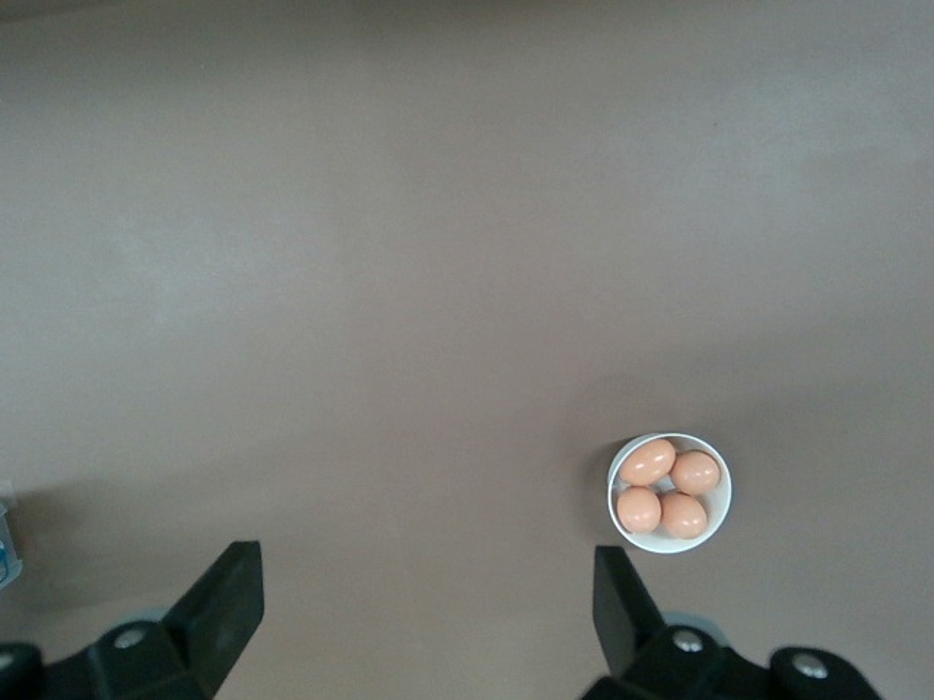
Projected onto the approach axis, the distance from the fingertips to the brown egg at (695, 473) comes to thirty-six centimetres.
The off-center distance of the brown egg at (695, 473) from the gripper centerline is twenty-three centimetres to the right.
